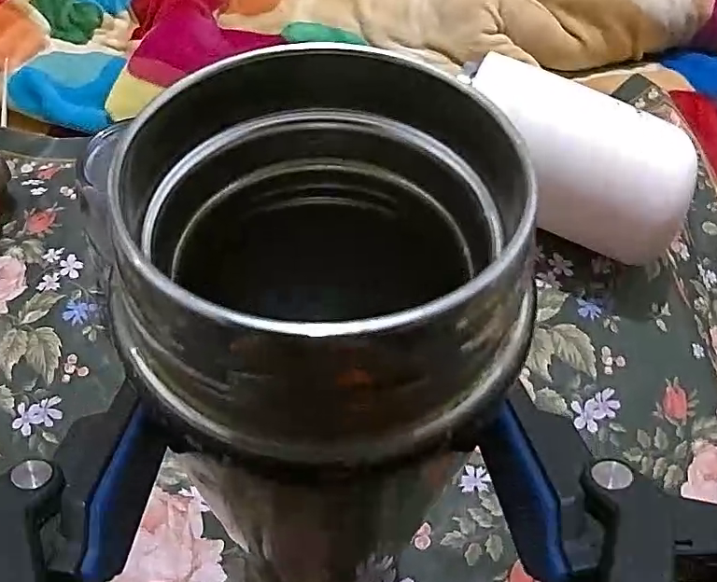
> Do you think the surface at (548, 228) or the dark steel flask cup at (323, 260) is closer to the camera?
(a) the surface at (548, 228) (b) the dark steel flask cup at (323, 260)
b
> depth of the surface at (417, 290)
(a) 0.060 metres (b) 0.123 metres
b
> What distance is there between the dark steel flask cup at (323, 260) and the surface at (527, 437)?
(a) 0.107 metres (b) 0.060 metres
b
> From this vantage point, how far off is the surface at (300, 237)?
(a) 0.036 metres (b) 0.067 metres (c) 0.124 metres
c
> does the camera sit more than 0.46 metres from the surface at (648, 144)
(a) Yes (b) No
b
> Calculate the distance from the surface at (540, 350) to the surface at (417, 290).
(a) 0.085 metres (b) 0.177 metres
b
> Depth of the surface at (540, 350) from the viewer?
(a) 0.279 metres (b) 0.428 metres
a
